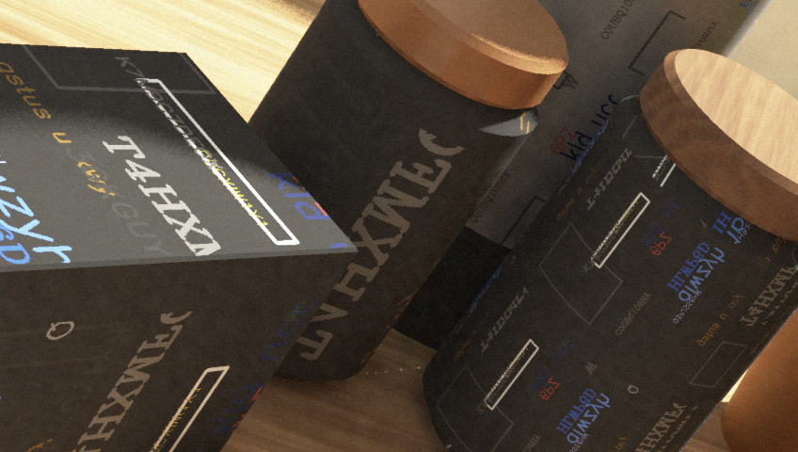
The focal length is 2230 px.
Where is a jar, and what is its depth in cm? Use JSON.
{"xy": [401, 144], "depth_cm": 54.9}
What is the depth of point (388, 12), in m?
0.54
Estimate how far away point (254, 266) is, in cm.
49.1
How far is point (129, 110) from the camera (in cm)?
50.8
